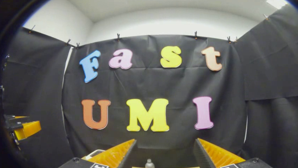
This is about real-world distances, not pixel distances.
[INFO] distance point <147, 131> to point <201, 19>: 1903 millimeters
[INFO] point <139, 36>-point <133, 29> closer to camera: point <139, 36>
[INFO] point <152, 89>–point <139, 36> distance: 733 millimeters
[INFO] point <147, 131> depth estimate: 863 millimeters
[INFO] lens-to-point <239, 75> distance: 841 millimeters
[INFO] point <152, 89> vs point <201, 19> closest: point <152, 89>
